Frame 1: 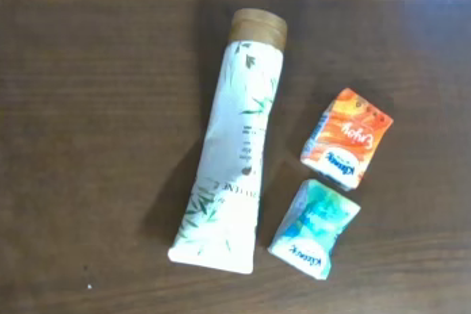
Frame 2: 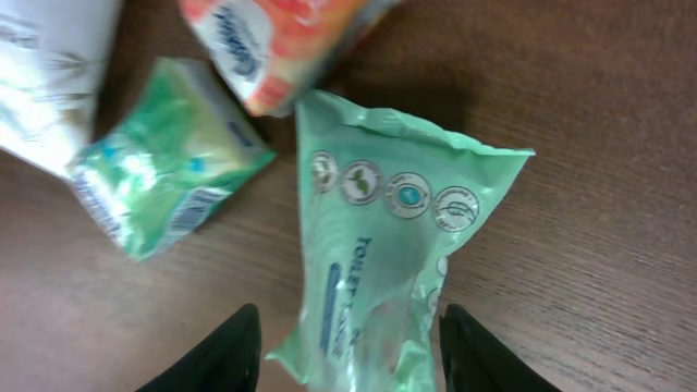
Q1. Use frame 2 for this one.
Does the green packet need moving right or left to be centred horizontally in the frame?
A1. right

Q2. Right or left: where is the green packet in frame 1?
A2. right

